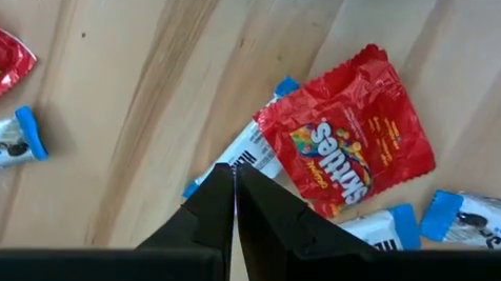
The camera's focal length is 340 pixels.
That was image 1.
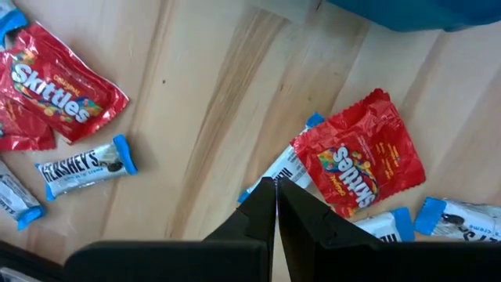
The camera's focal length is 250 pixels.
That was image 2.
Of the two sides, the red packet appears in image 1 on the right.
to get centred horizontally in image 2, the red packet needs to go left.
